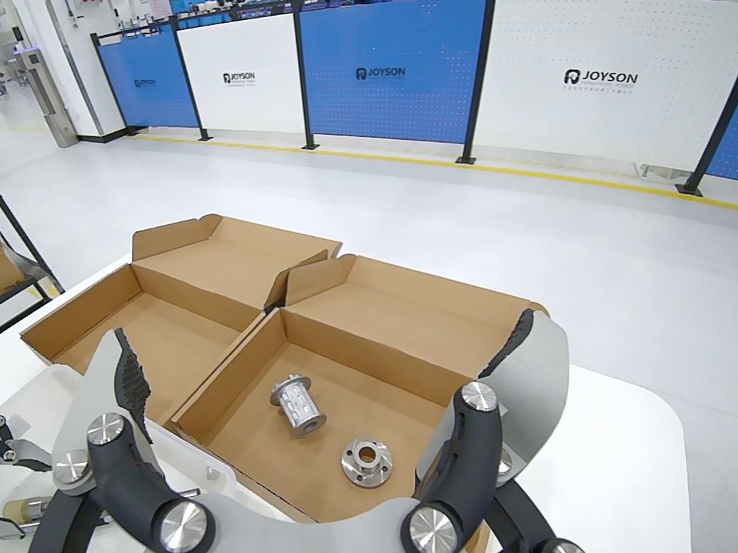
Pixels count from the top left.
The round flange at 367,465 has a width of 5.7 cm.
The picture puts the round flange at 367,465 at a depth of 37.2 cm.
